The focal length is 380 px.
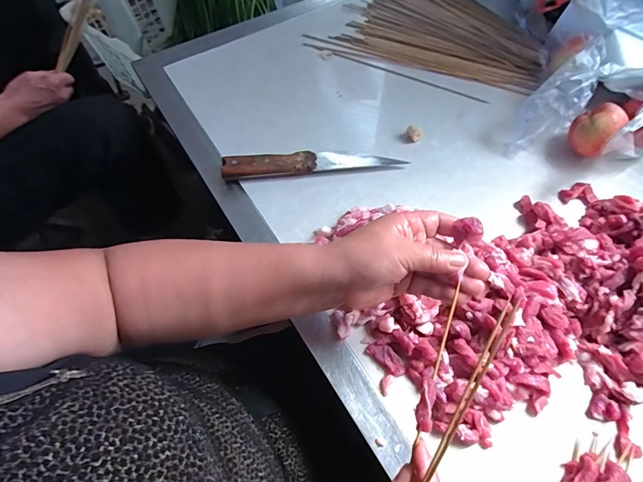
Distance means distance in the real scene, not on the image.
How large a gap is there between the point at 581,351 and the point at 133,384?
16.77 inches

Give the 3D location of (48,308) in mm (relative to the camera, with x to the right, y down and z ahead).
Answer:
(-180, 45, 260)

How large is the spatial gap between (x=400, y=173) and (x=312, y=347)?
259 mm

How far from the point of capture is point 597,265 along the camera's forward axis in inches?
15.51

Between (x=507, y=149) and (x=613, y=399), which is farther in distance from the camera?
(x=507, y=149)

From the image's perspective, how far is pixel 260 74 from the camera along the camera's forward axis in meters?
0.596

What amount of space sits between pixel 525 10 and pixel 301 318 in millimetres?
632

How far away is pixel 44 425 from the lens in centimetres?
20.5

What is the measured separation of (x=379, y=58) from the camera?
61.3 cm

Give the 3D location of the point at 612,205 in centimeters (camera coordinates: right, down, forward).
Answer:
(36.0, -4.3, 45.2)

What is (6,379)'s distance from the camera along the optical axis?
0.730 ft

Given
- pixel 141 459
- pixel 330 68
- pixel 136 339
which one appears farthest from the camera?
pixel 330 68

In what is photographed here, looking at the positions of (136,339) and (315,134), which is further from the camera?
(315,134)

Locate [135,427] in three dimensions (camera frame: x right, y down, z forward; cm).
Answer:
(-11.5, 11.7, 24.0)

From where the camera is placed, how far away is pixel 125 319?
32.1 cm

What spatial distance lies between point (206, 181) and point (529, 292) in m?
0.414

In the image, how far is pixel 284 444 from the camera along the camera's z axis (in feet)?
1.353

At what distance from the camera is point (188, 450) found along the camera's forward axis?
0.257 meters

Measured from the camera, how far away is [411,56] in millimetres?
617

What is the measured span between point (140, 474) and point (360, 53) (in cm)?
61.7

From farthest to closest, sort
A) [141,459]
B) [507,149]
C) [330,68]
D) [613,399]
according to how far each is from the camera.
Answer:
[330,68], [507,149], [613,399], [141,459]

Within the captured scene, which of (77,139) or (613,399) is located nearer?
(613,399)

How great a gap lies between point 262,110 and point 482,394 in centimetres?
47.1
